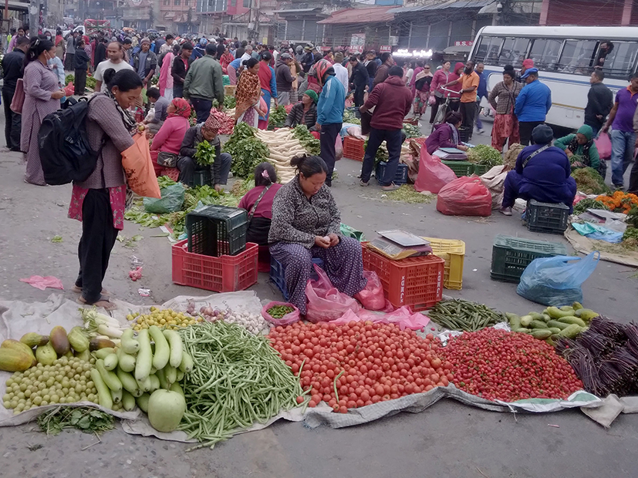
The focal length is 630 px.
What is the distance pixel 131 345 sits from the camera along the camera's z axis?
3.64 m

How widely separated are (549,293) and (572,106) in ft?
41.2

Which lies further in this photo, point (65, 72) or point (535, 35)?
point (65, 72)

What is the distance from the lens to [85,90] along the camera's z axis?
56.6 feet

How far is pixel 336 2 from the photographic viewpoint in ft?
169

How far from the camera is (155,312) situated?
481cm

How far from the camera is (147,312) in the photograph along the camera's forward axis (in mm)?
4966

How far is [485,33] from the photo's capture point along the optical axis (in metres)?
21.4

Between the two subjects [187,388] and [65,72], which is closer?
[187,388]

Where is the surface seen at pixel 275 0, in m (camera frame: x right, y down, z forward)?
(-4.29, -23.15, 60.74)

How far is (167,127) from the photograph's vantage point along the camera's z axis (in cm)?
876

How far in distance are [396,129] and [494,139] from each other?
13.4 feet

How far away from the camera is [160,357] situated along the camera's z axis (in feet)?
12.0

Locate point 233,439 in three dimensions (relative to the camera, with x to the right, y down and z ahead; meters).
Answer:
(-0.50, 1.16, 3.62)

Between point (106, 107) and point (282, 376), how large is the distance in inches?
87.3

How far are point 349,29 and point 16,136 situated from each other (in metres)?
37.0

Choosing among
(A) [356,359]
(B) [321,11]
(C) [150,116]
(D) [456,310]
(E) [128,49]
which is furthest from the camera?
(B) [321,11]

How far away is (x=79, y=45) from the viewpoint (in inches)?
747

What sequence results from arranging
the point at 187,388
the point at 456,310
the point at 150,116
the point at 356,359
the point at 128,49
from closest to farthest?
the point at 187,388
the point at 356,359
the point at 456,310
the point at 150,116
the point at 128,49

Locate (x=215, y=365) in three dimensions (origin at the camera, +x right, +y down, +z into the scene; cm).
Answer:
(-66, 80, 398)

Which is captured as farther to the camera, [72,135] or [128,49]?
[128,49]

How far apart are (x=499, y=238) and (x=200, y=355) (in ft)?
13.0

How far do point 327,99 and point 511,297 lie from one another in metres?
4.92
